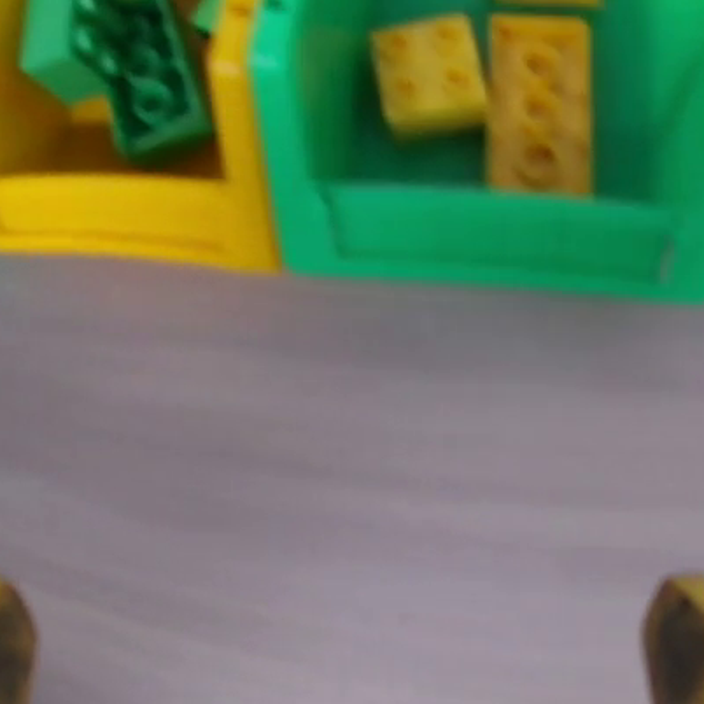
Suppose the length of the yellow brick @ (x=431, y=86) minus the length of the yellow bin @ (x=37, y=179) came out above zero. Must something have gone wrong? Yes
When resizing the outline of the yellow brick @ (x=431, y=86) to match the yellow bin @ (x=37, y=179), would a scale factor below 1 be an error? Yes
